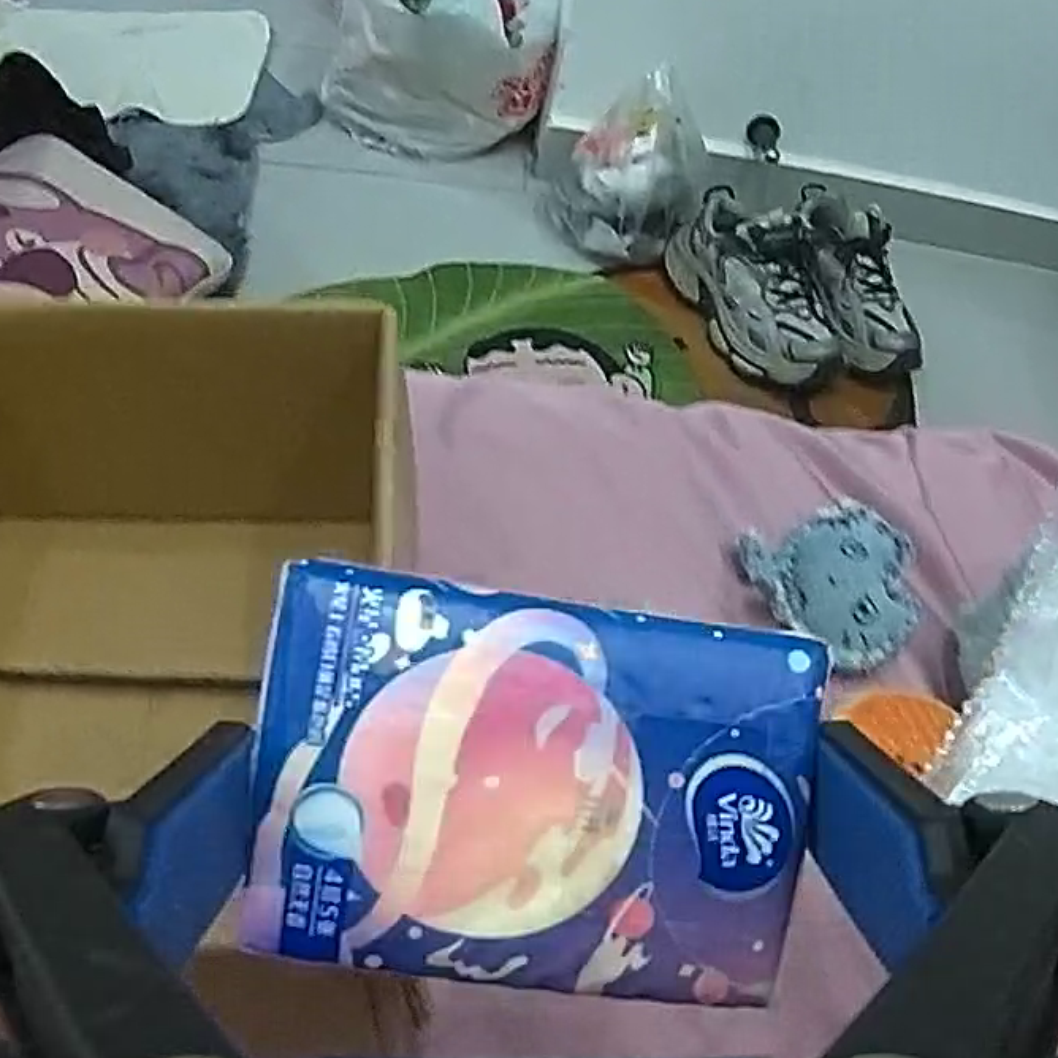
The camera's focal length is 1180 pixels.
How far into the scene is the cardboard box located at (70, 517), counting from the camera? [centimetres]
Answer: 38.8
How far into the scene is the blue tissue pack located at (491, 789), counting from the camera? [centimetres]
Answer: 12.8
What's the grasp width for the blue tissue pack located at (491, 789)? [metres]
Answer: 0.045
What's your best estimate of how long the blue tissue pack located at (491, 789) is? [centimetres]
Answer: 6.4
